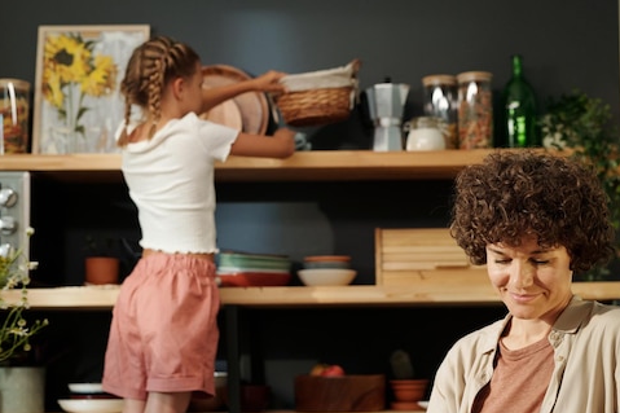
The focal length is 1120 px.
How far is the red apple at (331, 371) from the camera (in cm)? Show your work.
Opposite edges: (320, 374), (344, 373)
Physical size ≈ 8.4 cm
Size in pixels = √((344 − 320)² + (374 − 373)²) = 24 px
Depth = focal length × physical size ÷ size in pixels = 1120 × 8.4 ÷ 24 = 392.0 cm
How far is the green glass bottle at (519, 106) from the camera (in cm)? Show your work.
Opposite edges: (516, 54), (522, 148)
Physical size ≈ 33.1 cm
Size in pixels = √((522 − 516)² + (148 − 54)²) = 94 px
Depth = focal length × physical size ÷ size in pixels = 1120 × 33.1 ÷ 94 = 394.4 cm
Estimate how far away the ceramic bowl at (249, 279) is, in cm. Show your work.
Opposite edges: (220, 279), (290, 277)
Physical size ≈ 23.7 cm
Size in pixels = √((290 − 220)² + (279 − 277)²) = 70 px
Depth = focal length × physical size ÷ size in pixels = 1120 × 23.7 ÷ 70 = 379.2 cm
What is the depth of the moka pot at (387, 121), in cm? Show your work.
Opposite edges: (387, 81), (387, 151)
Physical size ≈ 24.8 cm
Size in pixels = 151 − 81 = 70 px
Depth = focal length × physical size ÷ size in pixels = 1120 × 24.8 ÷ 70 = 396.8 cm
